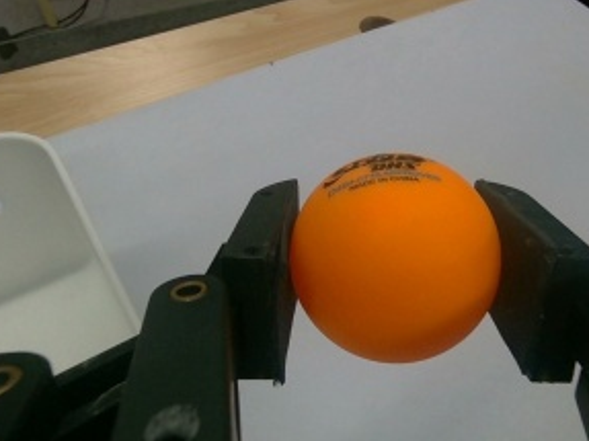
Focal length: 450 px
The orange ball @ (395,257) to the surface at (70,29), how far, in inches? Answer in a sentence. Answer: distance from the orange ball @ (395,257) to the surface at (70,29) is roughly 66.8 inches
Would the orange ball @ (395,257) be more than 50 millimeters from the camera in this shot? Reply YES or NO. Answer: YES.
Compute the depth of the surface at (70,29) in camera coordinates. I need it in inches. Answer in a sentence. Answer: The distance from the camera to the surface at (70,29) is 58.3 inches.
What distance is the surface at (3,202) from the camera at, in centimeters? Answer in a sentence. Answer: The surface at (3,202) lies at roughly 21.9 centimeters from the camera.
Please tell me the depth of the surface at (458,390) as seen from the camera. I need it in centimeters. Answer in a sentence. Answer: The estimated depth of the surface at (458,390) from the camera is 24.5 centimeters.
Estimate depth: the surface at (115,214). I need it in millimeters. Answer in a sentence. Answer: The estimated depth of the surface at (115,214) from the camera is 295 millimeters.
